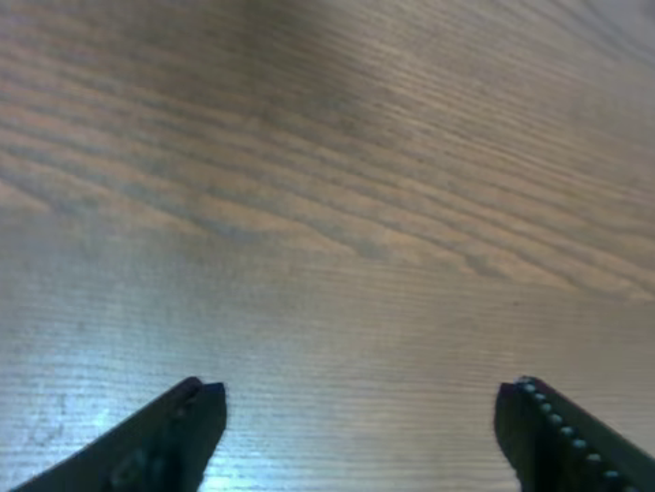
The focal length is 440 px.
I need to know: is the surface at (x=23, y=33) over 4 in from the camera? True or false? true
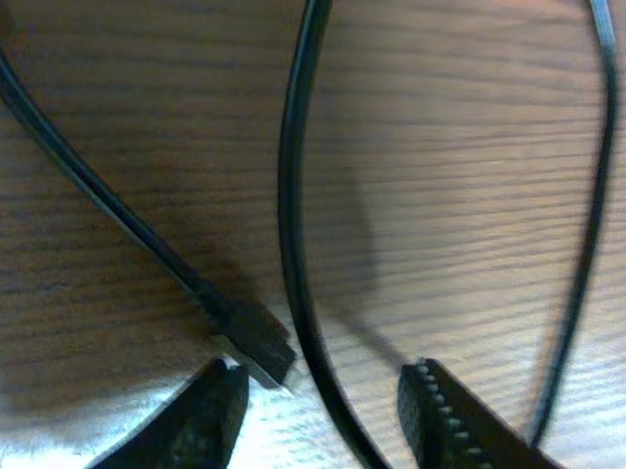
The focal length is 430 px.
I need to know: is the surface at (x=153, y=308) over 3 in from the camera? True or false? true
